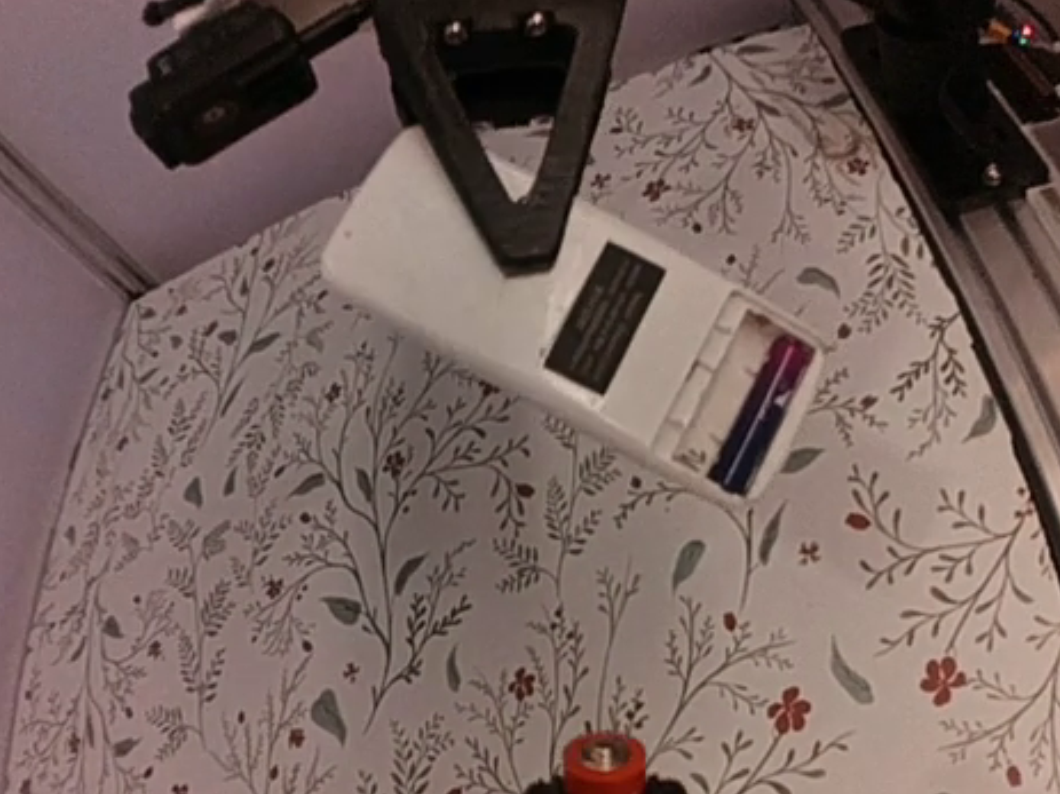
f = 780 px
Q1. Need to know how long the dark label at (605,314) is before moving on.
A1. Roughly 1.4 inches at its longest.

Q2. Looking at the picture, what's the actual width of the dark label at (605,314)?
A2. 0.7 inches

Q3. i need the depth for the dark label at (605,314)
A3. I'd say 7.6 inches.

